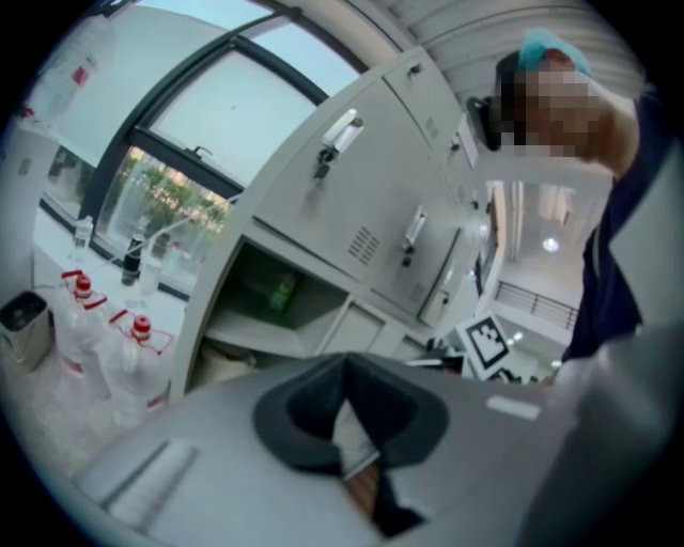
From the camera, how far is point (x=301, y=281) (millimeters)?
579 mm

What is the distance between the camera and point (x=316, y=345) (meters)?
0.375 m

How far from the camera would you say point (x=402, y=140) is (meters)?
0.302 m

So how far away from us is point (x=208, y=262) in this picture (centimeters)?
19.1 cm

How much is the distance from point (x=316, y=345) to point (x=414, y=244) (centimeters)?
37.0 cm

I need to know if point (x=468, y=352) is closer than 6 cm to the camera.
nope

